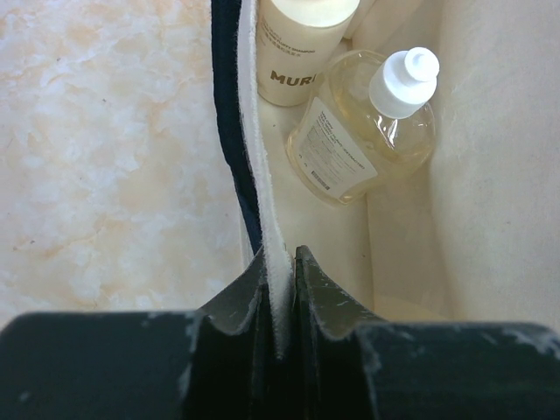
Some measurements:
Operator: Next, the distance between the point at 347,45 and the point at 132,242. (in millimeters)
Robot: About 297 millimeters.
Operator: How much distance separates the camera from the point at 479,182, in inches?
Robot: About 7.0 inches.
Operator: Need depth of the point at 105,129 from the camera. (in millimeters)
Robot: About 321 millimeters.
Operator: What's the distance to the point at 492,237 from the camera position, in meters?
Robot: About 0.169 meters.
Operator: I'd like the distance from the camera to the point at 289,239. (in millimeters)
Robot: About 331 millimeters.
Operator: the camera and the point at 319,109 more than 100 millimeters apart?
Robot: Yes.
